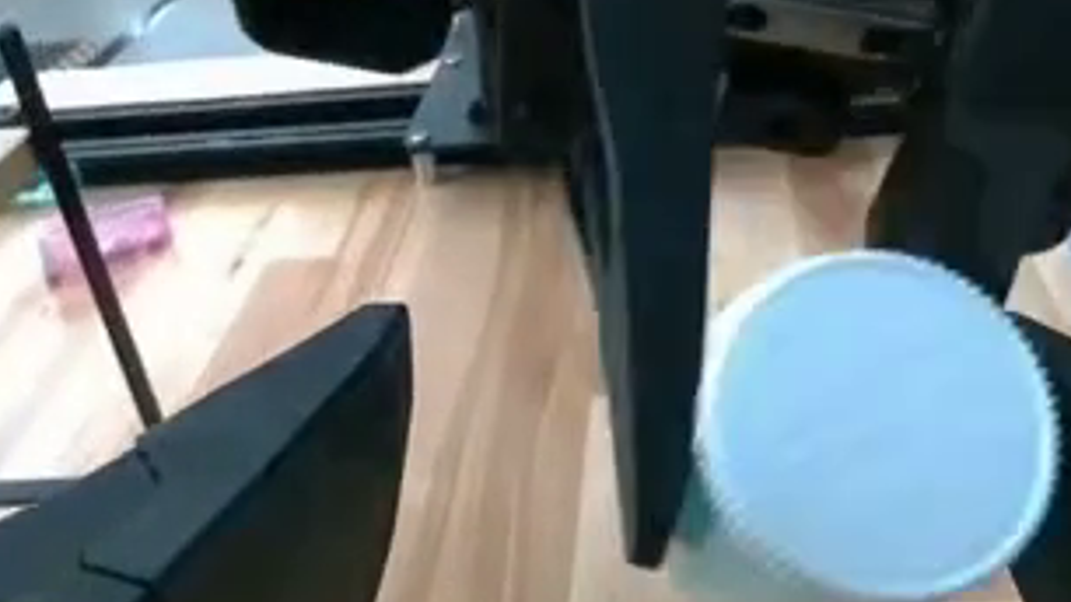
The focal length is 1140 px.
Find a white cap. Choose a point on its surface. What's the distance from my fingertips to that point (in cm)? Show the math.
Where the fingertips would meet: pixel (711, 364), depth ~ 11.0 cm
White cap: pixel (873, 449), depth ~ 8.3 cm
Forward = object depth - fingertip depth = 8.3 - 11.0 = -2.7 cm
Right of the fingertips ~ 0.9 cm
Down from the fingertips ~ 0.2 cm
Straight-line distance = sqrt(forward**2 + right**2 + down**2) = sqrt((-2.7)**2 + 0.9**2 + 0.2**2) = 2.9 cm
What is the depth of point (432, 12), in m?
0.18
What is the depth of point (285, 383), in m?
0.09
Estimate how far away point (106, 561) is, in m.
0.06
